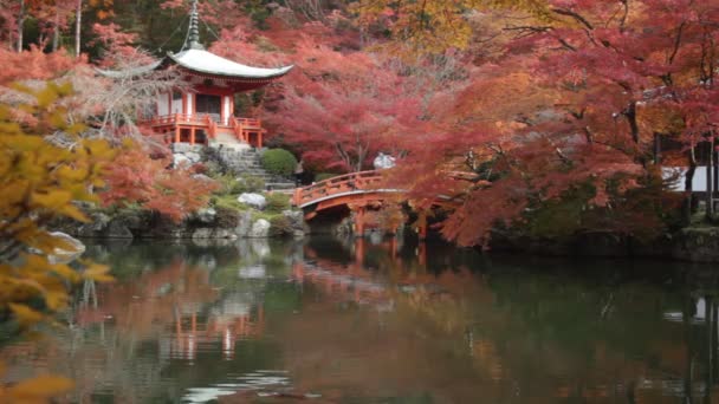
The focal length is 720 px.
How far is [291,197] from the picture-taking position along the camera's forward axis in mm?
21062

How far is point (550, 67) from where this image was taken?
1084 cm

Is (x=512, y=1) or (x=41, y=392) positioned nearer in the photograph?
(x=41, y=392)

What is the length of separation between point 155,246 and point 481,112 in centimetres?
877

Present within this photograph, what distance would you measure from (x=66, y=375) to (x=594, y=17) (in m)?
10.1

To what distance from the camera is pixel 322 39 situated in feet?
87.3

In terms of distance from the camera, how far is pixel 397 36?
757 cm

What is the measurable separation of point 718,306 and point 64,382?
9.55 m

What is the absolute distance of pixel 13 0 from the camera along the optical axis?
1959 centimetres

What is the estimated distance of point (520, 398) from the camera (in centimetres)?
546

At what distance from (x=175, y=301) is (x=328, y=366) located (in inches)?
161

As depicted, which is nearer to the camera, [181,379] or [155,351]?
[181,379]

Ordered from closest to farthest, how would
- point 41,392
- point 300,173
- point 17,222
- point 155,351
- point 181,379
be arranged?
1. point 41,392
2. point 17,222
3. point 181,379
4. point 155,351
5. point 300,173

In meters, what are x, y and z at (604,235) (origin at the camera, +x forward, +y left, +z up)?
(14.71, -4.99, -0.69)

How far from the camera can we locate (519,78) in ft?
41.4

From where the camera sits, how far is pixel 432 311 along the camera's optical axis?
9.30 m

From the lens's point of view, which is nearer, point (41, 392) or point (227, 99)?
point (41, 392)

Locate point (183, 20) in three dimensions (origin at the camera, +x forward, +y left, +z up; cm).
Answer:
(2816, 684, 707)

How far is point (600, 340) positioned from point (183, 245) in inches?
497

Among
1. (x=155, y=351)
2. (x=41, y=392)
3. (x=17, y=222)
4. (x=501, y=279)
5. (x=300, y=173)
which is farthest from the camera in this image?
(x=300, y=173)

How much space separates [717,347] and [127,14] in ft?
80.8

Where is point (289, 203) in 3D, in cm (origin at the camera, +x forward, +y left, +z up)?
(2094, 204, -5)

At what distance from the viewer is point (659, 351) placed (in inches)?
275
